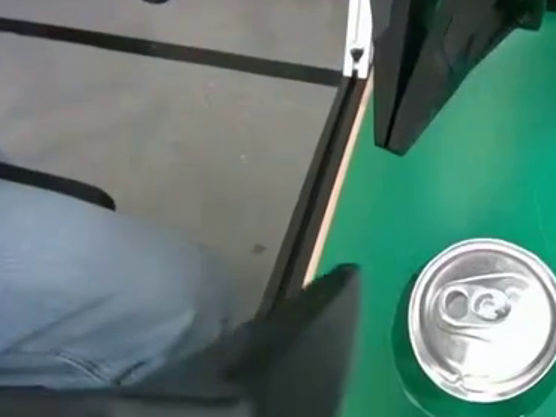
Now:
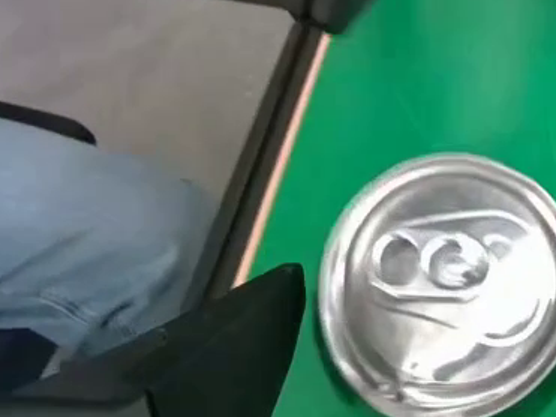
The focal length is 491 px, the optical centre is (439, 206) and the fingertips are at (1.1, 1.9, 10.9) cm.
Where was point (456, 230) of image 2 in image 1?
[489, 286]
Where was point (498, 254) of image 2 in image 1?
[514, 299]
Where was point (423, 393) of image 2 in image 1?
[473, 382]
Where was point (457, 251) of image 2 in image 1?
[490, 298]
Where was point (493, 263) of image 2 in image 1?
[513, 305]
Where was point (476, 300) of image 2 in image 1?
[503, 326]
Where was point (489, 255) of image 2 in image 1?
[510, 300]
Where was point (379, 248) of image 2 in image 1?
[444, 296]
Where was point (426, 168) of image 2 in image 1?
[467, 246]
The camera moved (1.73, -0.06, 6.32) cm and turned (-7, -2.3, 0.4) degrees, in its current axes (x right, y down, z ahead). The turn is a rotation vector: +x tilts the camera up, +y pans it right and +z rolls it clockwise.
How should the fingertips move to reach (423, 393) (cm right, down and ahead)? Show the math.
In image 1: (473, 382)
Lens distortion: small
Corrected for the turn = (473, 382) rotated by (7, 2.3, -0.4) degrees = (492, 317)
Parallax in y = 317 − 393 = -76 px
Pixels from centre = 317 − 206 = 111 px
Depth = (focal length × move down − pixels from centre × move ahead) / parallax = (491 × (-0.06) − 111 × 6.32) / (-76) = (-29.46 − 701.52) / (-76) = -730.98 / (-76) = 9.6 cm
Right of the camera = (x − centre x) × depth / focal length = (423 − 439) × 9.6 / 491 = -0.3 cm
Down from the camera = (y − centre y) × depth / focal length = (393 − 206) × 9.6 / 491 = 3.7 cm
From the fingertips = (right, down, depth) − fingertips = (-0.3, 3.7, 9.6) − (1.1, 1.9, 10.9) = (-1.4, 1.8, -1.3) cm
Between the fingers? maybe
